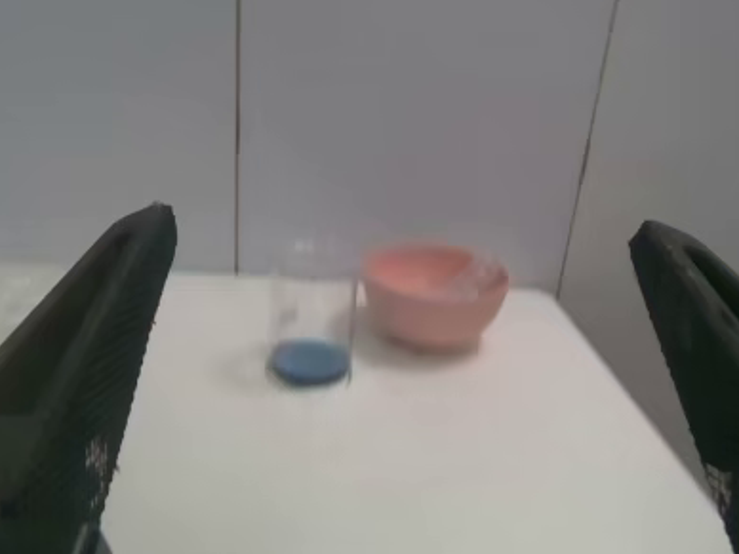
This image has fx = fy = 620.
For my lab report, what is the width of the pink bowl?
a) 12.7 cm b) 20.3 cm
a

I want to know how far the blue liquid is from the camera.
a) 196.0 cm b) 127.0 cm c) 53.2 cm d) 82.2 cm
c

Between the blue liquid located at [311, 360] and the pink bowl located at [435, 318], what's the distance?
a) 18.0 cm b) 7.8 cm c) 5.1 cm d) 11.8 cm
d

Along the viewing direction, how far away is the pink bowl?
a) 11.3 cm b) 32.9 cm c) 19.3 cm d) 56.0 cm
d

